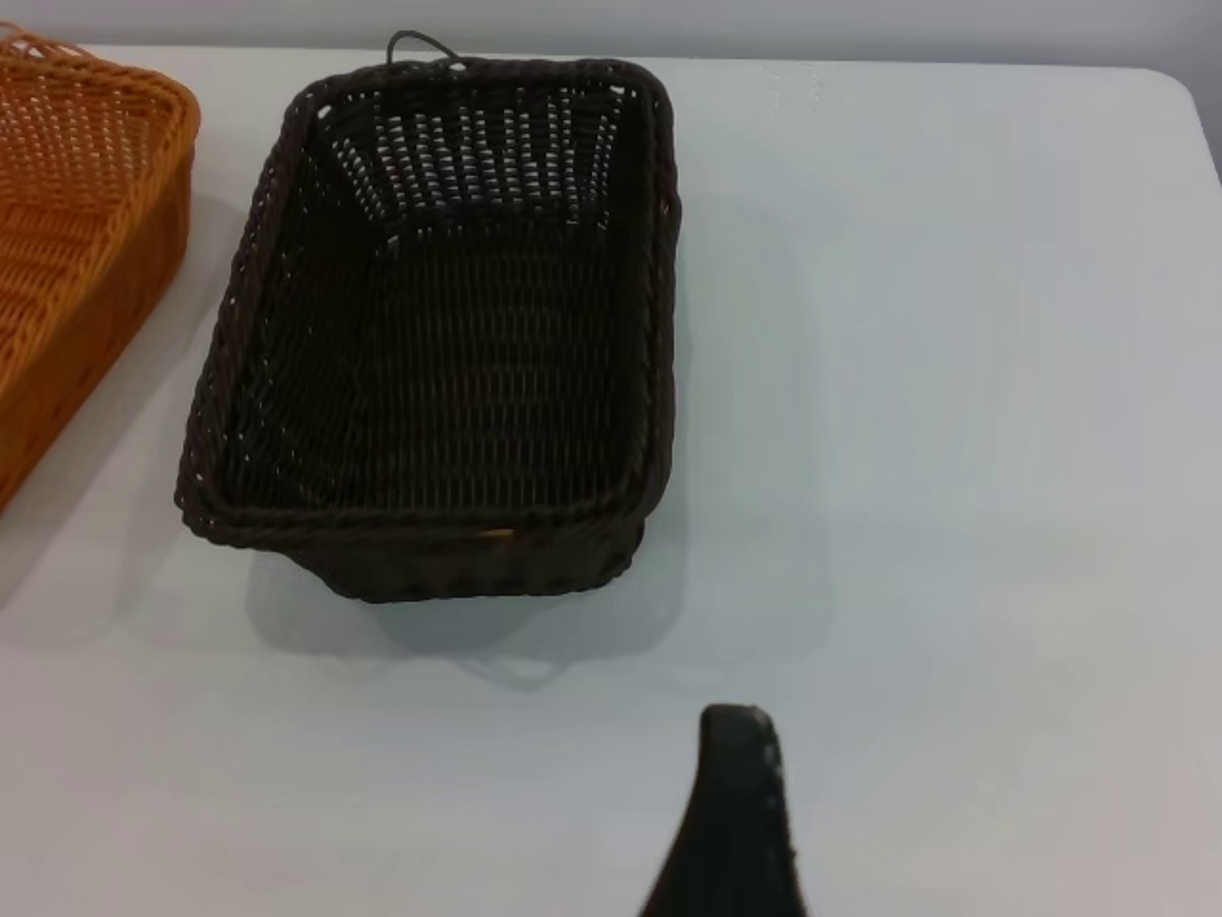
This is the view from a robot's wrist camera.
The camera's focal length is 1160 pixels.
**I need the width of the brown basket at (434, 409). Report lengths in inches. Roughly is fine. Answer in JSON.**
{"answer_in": 8}

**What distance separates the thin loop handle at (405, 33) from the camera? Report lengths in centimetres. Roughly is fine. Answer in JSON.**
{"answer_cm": 76}

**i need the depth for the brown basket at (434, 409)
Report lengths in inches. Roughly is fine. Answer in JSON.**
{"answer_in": 23}

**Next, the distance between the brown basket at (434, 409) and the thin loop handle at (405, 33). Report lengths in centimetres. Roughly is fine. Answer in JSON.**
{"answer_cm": 32}

